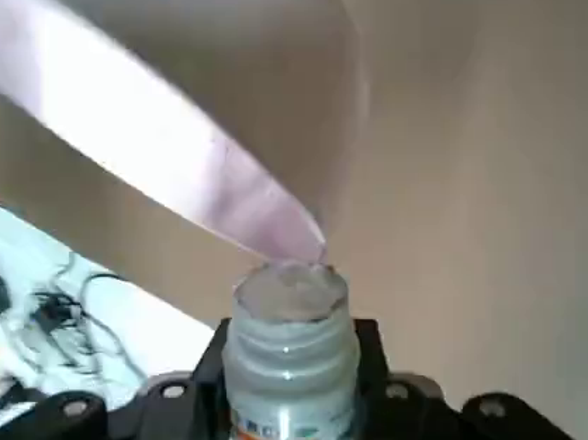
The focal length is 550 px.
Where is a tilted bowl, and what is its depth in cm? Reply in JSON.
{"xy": [159, 49], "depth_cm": 11.2}
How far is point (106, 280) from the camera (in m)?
0.780
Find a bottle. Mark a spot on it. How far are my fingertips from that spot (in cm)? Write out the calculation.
Where the fingertips would meet: at (301, 346), depth ≈ 15.6 cm
Bottle: at (291, 366), depth ≈ 11.5 cm
Ahead = object depth - fingertip depth = 11.5 - 15.6 = -4.1 cm
Right of the fingertips ≈ 0.0 cm
Down from the fingertips ≈ -0.9 cm
Straight-line distance = √(ahead² + right² + down²) = √((-4.1)² + 0.0² + (-0.9)²) = 4.2 cm
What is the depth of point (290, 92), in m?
0.134
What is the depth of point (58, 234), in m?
0.788
